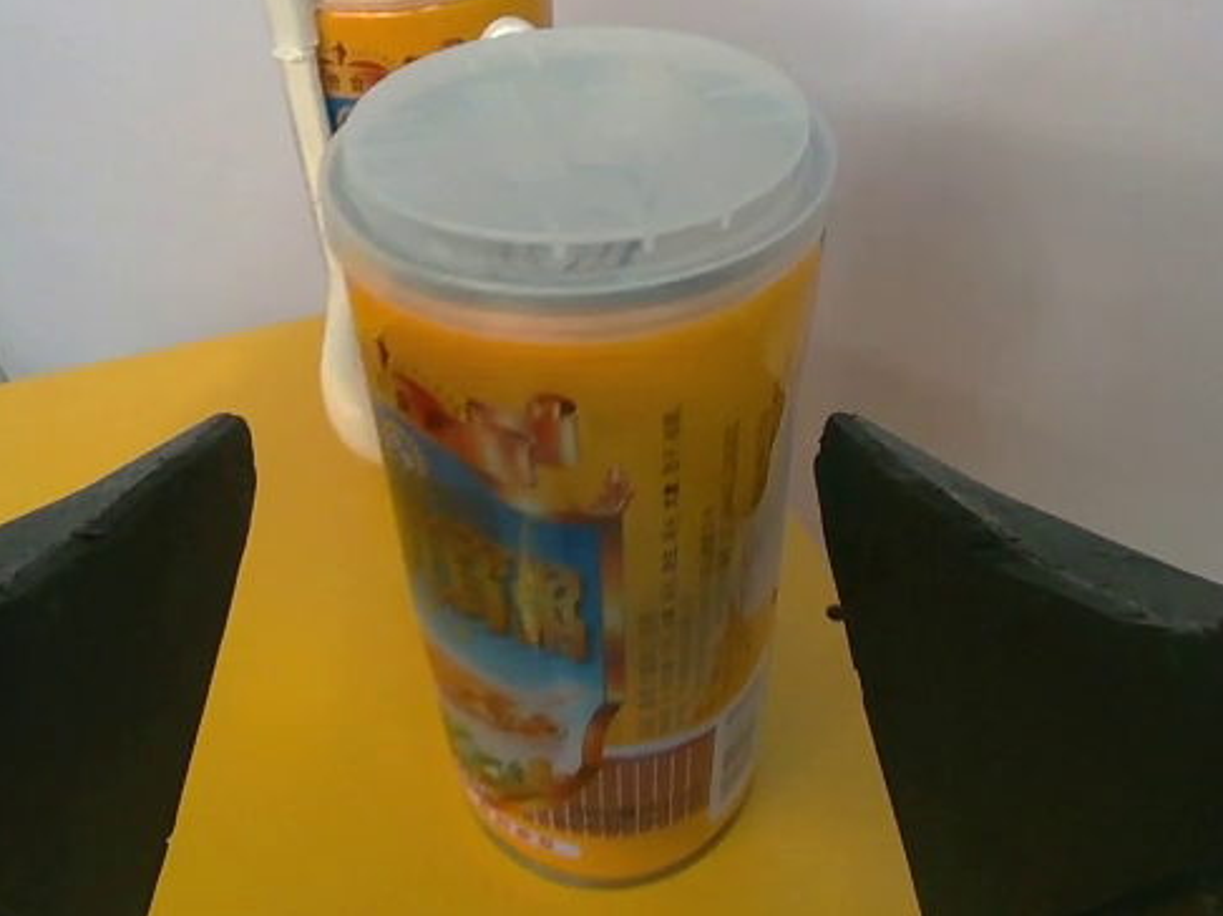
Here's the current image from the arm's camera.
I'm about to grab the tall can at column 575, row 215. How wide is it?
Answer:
About 0.058 m.
